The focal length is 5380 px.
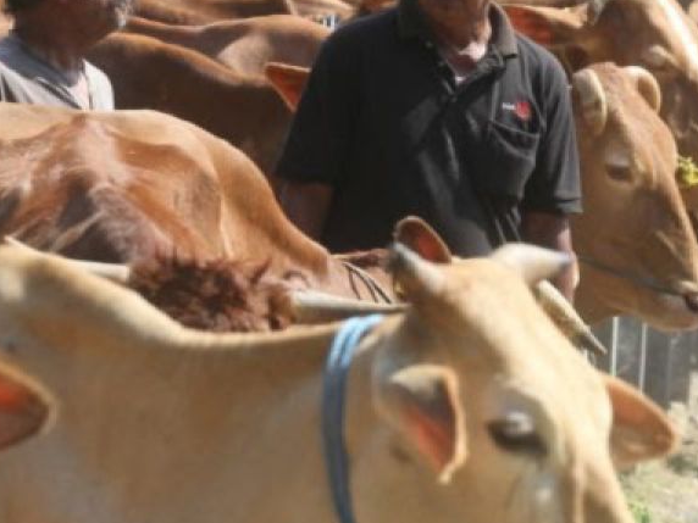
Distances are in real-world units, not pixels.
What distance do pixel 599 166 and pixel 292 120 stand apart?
56.1 inches

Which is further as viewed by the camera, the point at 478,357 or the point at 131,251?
the point at 131,251

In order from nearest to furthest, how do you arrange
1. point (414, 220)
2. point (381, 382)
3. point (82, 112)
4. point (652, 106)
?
point (381, 382) → point (414, 220) → point (82, 112) → point (652, 106)

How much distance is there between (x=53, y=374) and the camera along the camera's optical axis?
915 centimetres

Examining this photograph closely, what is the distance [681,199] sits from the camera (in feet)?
54.4

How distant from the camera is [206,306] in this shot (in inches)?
388

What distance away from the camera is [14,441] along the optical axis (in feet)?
27.6

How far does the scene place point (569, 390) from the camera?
8382 mm

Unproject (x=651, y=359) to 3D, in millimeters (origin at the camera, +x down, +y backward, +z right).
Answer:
(421, -23163, 1301)

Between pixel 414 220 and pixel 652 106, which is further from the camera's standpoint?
pixel 652 106

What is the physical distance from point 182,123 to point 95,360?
12.5ft

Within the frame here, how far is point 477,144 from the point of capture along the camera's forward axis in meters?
13.2

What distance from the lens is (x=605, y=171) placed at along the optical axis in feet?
51.9

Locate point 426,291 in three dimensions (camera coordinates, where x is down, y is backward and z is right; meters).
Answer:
(0.05, -8.39, 0.12)

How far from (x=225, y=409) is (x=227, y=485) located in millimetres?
137

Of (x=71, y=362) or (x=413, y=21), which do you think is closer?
(x=71, y=362)

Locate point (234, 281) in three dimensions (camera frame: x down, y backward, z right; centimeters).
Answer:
(4, -994, -21)

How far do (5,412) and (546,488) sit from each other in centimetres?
87

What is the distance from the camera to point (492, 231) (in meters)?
13.3

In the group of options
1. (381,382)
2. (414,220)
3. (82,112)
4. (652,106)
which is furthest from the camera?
(652,106)

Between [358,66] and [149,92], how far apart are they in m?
3.52

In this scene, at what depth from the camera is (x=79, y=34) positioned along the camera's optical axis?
1340cm

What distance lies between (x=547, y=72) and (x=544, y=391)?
5.23m
